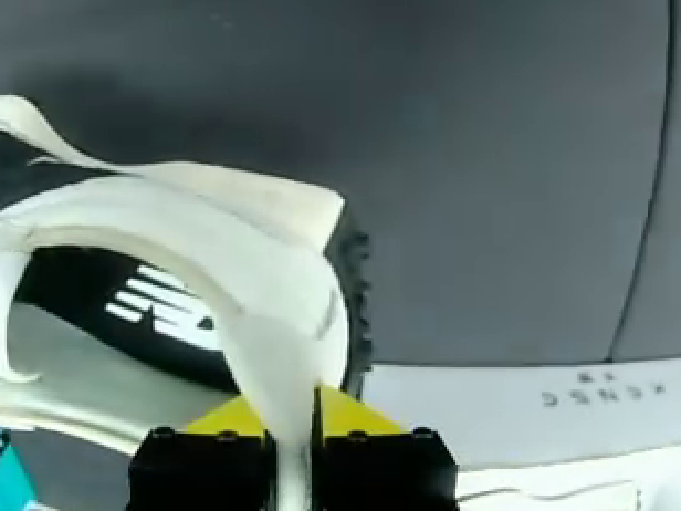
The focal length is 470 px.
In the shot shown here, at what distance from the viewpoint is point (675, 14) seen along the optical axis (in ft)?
0.779

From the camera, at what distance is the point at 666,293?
0.314m

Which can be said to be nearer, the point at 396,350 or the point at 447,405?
the point at 447,405

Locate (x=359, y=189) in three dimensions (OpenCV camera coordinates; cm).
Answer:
(1.2, -4.2, 29.4)

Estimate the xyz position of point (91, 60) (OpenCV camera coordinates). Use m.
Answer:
(-0.169, -0.131, 0.266)

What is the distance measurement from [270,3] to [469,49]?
0.412 ft

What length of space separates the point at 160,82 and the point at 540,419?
33.8cm

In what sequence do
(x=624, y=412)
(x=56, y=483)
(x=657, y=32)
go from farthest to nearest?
(x=56, y=483)
(x=624, y=412)
(x=657, y=32)

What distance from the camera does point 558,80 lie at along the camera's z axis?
0.861 ft

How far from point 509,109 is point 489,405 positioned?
19.5cm

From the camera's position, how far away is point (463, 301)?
320mm

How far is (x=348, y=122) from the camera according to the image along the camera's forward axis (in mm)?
278

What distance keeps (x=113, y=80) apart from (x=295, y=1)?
133 millimetres

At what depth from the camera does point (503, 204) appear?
294mm

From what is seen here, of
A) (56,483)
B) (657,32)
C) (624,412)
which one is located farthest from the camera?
(56,483)

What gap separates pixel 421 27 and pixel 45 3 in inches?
10.42

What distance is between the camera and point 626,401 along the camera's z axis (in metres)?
0.294

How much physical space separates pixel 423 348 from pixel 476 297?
54mm

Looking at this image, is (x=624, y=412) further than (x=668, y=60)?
Yes

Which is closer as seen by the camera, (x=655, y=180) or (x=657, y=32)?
(x=657, y=32)

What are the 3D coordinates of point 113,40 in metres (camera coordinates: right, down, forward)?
(-0.150, -0.142, 0.261)

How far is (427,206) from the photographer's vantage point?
0.972ft

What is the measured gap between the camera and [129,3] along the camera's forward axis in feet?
0.825
